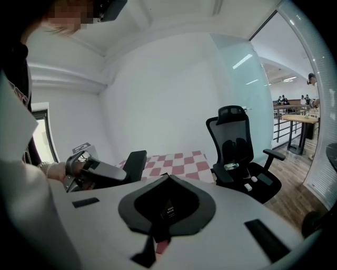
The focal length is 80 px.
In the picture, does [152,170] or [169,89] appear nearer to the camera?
[152,170]

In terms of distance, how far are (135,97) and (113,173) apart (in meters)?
1.366

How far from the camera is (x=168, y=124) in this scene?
47.29 inches

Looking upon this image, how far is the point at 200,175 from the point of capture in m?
0.350

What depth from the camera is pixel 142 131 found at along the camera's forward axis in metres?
1.321

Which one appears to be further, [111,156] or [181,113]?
[111,156]

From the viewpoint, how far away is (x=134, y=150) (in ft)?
4.773

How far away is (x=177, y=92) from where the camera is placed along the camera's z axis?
1062 millimetres

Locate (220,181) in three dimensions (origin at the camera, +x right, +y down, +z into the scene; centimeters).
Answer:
(32.9, 29.4, 41.7)

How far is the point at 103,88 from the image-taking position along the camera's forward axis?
3.910 ft

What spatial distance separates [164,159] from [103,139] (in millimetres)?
1584

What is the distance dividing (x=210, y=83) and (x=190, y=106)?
43.1 cm

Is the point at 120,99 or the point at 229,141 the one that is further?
the point at 120,99

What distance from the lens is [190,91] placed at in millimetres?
1022

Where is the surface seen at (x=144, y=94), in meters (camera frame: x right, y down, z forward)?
(-0.386, -0.648, 1.158)

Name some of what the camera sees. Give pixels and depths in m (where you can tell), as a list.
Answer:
- wooden floor (298, 186)
- glass partition (248, 73)
- red-and-white checked bench (179, 161): 0.525 m
- black office chair (235, 140): 0.707 m

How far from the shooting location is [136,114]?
4.153ft

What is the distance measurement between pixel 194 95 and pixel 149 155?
4.001ft
